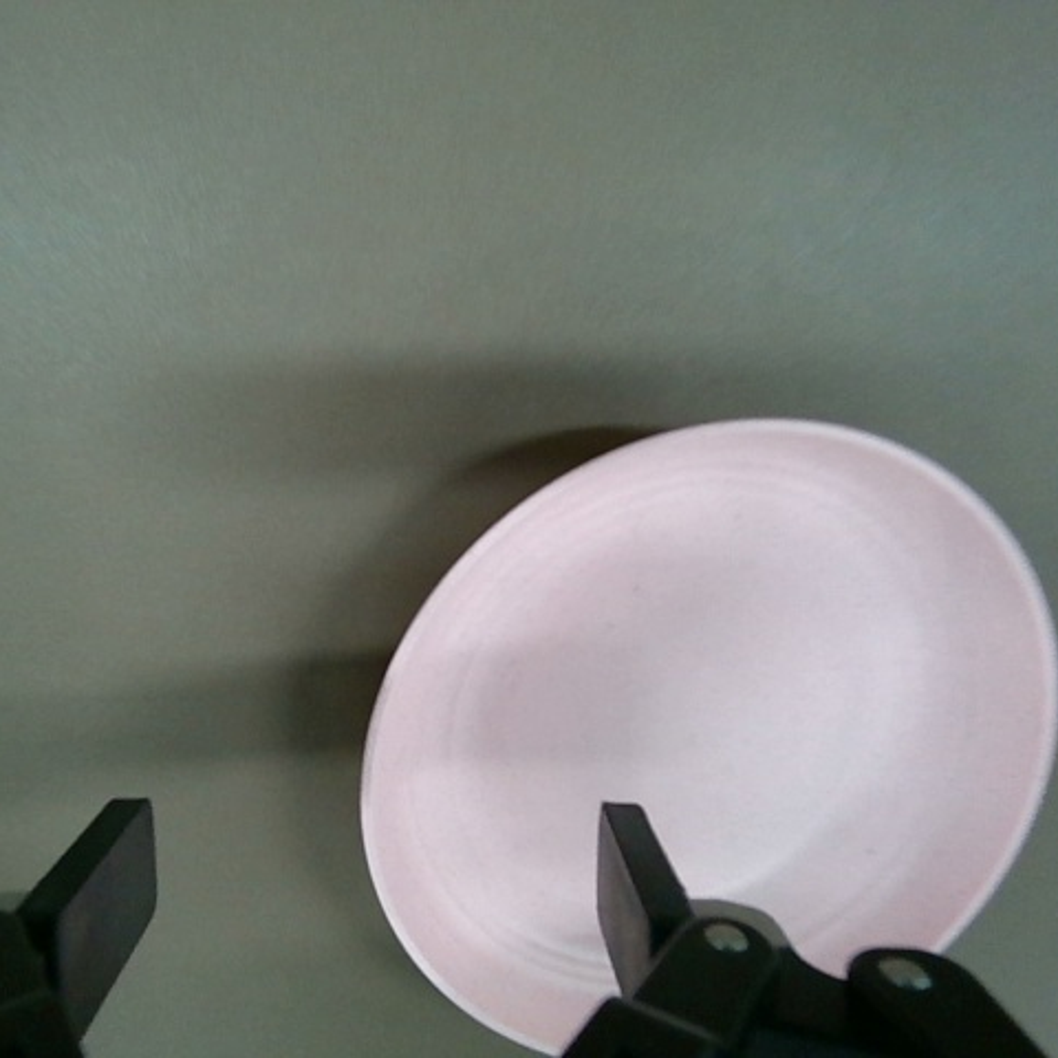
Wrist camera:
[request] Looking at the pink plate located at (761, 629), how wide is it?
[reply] 19.6 centimetres
